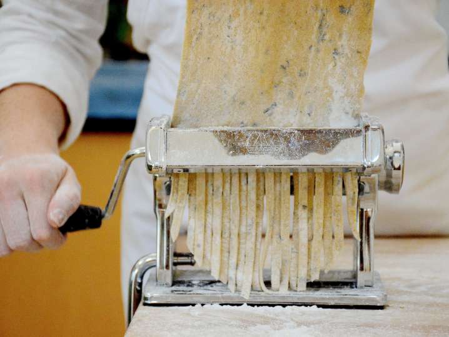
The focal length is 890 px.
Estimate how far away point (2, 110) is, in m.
0.868
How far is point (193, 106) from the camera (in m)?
0.667
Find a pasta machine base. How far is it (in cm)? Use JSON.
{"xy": [220, 292], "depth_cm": 69.4}
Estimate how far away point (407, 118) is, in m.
0.915
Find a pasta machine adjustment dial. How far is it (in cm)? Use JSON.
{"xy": [393, 167], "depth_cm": 67.7}
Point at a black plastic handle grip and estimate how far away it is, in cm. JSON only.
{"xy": [83, 219], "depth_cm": 73.5}
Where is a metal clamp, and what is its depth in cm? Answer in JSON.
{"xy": [140, 276], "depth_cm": 71.9}
